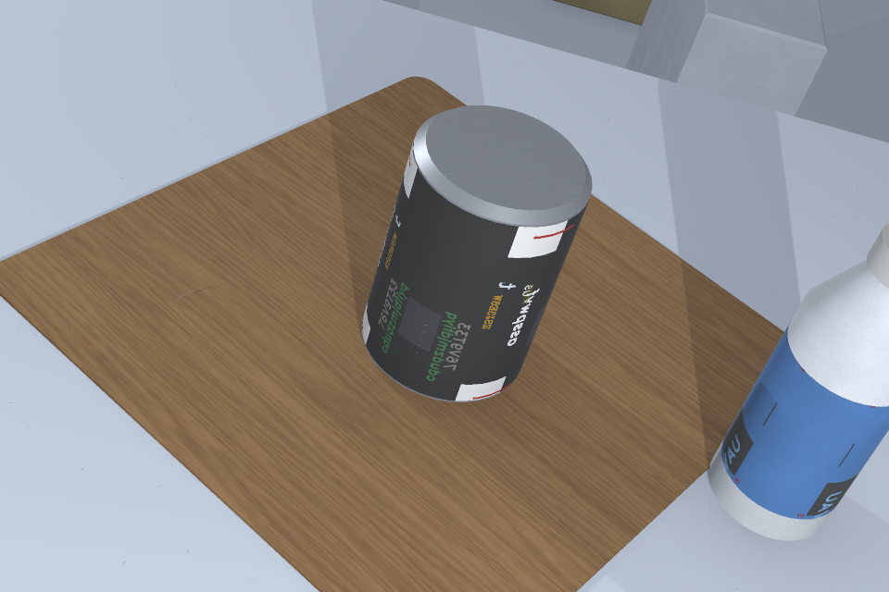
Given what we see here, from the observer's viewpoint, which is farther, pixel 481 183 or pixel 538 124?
pixel 538 124

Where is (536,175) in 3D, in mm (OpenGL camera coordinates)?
(36, 48, -556)

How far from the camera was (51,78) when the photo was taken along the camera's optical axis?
0.708 metres

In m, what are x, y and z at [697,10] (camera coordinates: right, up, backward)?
(0.361, 0.407, -2.009)

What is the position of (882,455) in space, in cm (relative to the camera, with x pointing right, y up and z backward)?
(20.3, -7.4, -65.4)

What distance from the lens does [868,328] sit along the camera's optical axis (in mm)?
528

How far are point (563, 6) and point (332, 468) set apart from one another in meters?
2.334

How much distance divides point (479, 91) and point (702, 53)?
126.4 centimetres

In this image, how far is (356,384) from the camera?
1.981 ft

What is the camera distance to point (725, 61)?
6.538 feet

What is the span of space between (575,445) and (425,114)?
23.3 cm

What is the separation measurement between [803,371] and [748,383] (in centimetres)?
11.9

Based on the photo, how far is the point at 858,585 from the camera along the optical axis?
23.30 inches

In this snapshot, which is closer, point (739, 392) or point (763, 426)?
point (763, 426)

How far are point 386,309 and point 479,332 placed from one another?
42 mm

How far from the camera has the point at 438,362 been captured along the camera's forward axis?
58.9 cm

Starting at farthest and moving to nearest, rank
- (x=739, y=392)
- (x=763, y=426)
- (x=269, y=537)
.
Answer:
(x=739, y=392), (x=763, y=426), (x=269, y=537)

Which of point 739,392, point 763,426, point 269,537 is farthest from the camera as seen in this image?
point 739,392

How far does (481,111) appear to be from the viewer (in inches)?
22.80

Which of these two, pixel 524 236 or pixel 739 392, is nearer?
pixel 524 236

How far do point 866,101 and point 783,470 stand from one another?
238.9 centimetres

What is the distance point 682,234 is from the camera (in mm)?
742

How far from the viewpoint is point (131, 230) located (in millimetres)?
639
